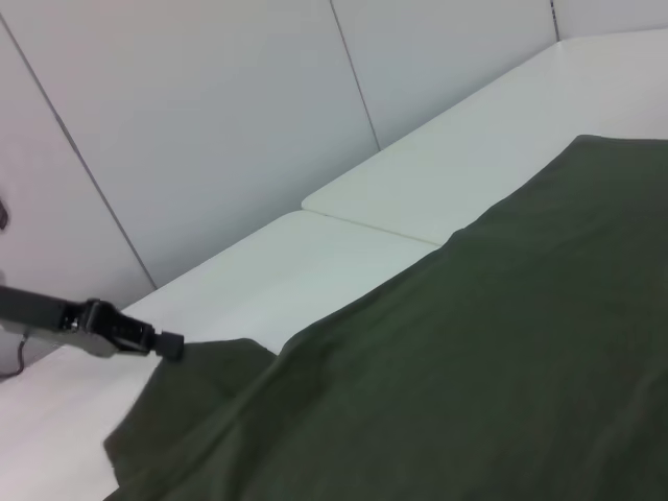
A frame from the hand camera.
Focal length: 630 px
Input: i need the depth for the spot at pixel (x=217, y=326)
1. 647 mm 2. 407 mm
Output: 1
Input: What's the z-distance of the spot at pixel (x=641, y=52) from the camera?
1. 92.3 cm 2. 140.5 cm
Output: 1
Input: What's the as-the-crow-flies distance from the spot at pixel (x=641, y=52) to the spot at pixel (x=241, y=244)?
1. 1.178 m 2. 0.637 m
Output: 2
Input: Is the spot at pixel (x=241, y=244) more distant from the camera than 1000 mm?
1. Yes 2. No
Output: 2
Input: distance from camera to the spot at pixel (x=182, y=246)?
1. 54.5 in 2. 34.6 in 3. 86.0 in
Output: 2
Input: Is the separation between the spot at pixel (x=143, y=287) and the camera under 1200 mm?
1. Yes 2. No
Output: 1
